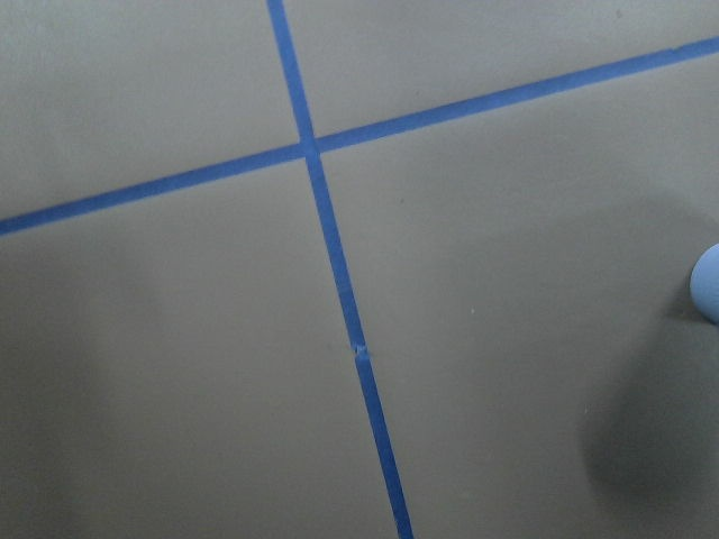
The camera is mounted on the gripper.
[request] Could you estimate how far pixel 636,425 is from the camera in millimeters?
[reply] 338
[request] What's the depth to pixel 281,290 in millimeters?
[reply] 338
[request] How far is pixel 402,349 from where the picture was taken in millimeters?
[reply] 339
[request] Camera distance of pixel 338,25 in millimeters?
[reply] 325
